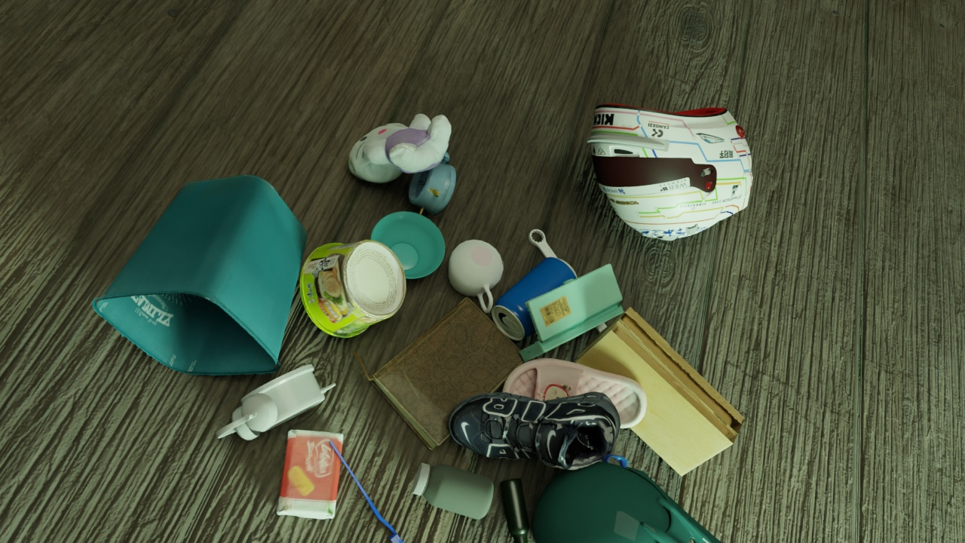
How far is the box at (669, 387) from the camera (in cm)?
109.9
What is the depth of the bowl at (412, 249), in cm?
113.5
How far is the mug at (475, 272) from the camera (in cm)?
113.4
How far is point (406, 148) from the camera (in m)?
1.101
